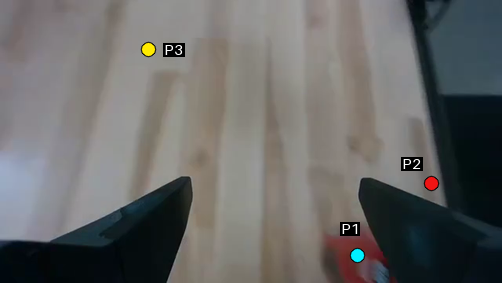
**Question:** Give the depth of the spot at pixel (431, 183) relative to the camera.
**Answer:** About 26.5 centimeters.

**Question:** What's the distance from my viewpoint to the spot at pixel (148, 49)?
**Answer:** I'd say 29.9 centimeters.

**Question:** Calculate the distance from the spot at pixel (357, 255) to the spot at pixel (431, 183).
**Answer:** Approximately 15.4 centimeters.

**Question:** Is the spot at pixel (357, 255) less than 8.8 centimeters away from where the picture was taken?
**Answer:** no

